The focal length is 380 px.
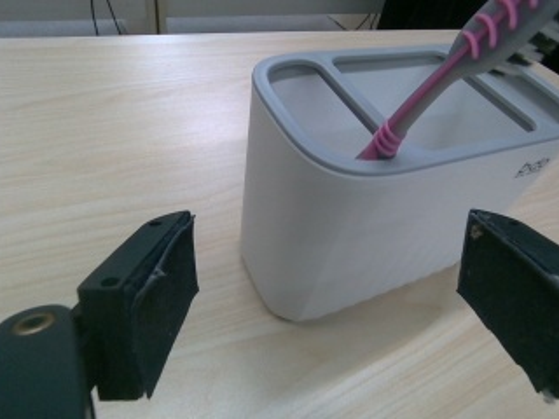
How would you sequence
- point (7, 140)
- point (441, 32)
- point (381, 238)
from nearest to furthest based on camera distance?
point (381, 238)
point (7, 140)
point (441, 32)

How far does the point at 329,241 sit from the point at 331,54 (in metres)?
0.09

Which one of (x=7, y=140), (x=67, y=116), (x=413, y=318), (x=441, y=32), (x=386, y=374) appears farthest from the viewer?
(x=441, y=32)

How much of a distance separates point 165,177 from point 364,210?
167mm

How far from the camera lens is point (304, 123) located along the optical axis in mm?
183

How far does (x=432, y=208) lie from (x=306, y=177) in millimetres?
62

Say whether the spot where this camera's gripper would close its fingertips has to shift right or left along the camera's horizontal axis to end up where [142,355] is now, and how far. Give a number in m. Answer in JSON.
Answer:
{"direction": "left", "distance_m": 0.038}

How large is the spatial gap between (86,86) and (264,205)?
9.29 inches

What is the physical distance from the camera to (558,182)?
1.071 ft

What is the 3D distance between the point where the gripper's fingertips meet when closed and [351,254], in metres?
0.05

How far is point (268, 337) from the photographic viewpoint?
0.19 m

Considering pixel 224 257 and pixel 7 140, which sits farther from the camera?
pixel 7 140

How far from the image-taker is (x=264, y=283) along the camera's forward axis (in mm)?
192

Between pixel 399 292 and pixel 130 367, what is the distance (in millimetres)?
185

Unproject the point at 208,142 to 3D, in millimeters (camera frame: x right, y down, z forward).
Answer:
(-53, -51, 289)

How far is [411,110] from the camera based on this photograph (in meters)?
0.10

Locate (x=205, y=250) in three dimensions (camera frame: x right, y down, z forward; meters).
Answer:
(-0.043, 0.024, 0.222)

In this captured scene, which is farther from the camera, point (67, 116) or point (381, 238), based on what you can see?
point (67, 116)

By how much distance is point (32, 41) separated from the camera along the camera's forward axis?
34.7 centimetres

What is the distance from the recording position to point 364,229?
0.463 ft

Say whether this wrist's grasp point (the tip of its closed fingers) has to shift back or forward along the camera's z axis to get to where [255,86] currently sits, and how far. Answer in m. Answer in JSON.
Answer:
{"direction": "forward", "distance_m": 0.029}

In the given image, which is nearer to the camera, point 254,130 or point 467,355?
point 254,130

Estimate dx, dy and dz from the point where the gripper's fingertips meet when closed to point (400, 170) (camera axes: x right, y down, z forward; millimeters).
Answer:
(25, -20, 6)

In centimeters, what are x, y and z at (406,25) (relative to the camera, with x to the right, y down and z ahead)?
(50.1, -72.9, 147.7)

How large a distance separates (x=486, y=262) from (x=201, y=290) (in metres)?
0.15

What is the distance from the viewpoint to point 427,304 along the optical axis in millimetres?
220

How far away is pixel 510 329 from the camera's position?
0.08m
